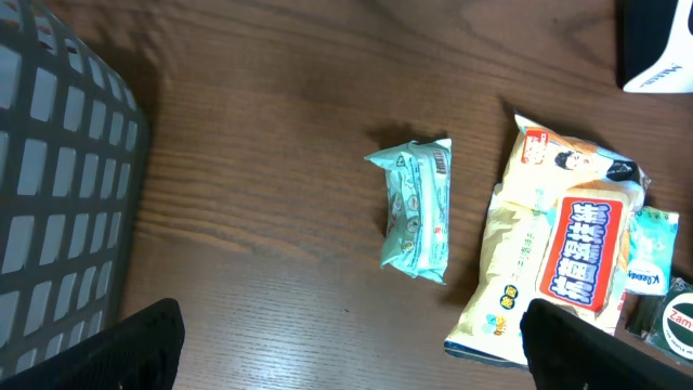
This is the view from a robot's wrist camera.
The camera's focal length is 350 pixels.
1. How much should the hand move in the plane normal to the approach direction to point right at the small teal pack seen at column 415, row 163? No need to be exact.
Right by 5 cm; down by 3 cm.
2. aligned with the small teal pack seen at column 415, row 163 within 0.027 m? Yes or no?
No
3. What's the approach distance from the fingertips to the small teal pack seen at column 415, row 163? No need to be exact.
Approx. 19 cm.
